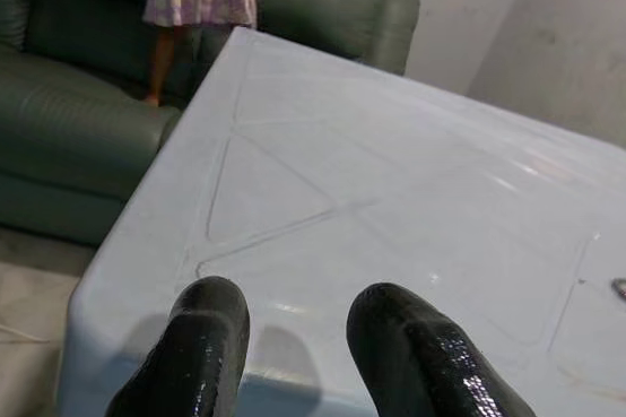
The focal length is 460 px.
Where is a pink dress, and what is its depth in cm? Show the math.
Pixel: (170, 8)
Endpoints: (146, 9), (255, 9)
Size in pixels = 255 - 146 = 109 px
True size: about 27.6 cm
Distance from the camera = focal length * true size / size in pixels = 460 * 27.6 / 109 = 116.5 cm
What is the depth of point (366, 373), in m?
0.098
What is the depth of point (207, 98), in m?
0.360
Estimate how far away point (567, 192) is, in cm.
46.5
